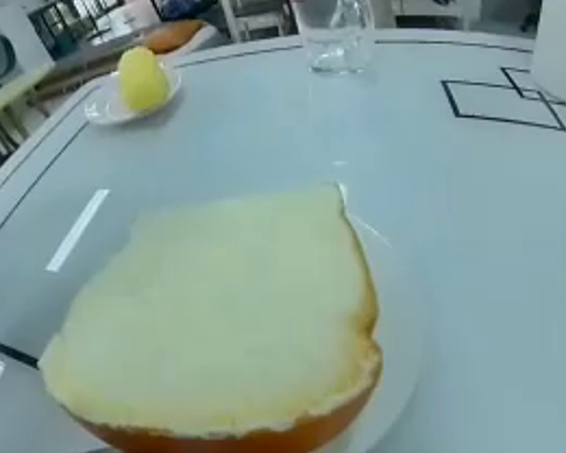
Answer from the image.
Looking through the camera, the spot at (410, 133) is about 25.8 centimeters away.
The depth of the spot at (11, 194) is 30.6 centimeters.
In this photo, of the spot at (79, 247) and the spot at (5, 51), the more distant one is the spot at (79, 247).
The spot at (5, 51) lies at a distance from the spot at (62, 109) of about 38.8 centimeters.
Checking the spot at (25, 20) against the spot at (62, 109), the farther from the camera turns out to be the spot at (25, 20).
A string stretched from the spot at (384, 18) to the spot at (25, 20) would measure 456.1 centimeters.
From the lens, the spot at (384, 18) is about 194.7 centimeters away.
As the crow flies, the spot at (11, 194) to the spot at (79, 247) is 19.1 centimeters.
